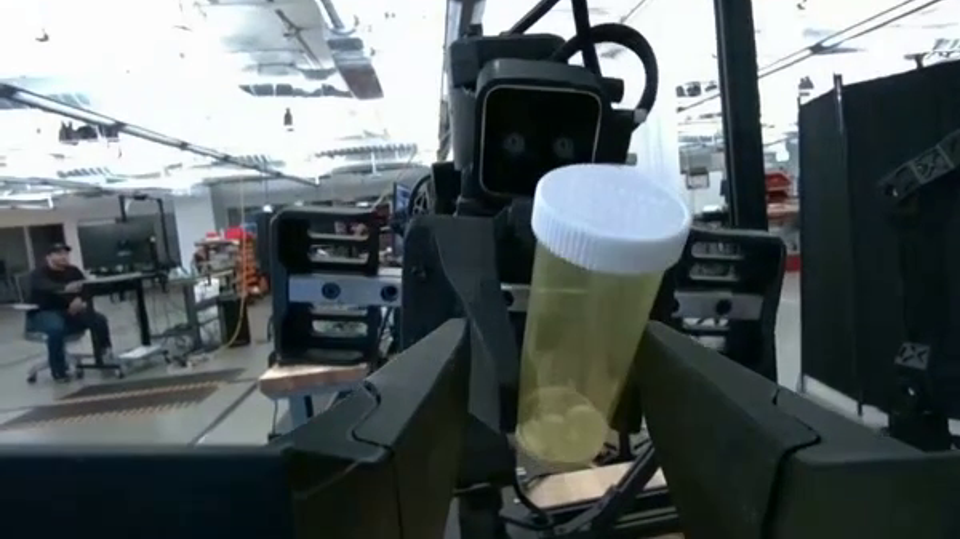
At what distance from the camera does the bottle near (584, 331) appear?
about 4 inches
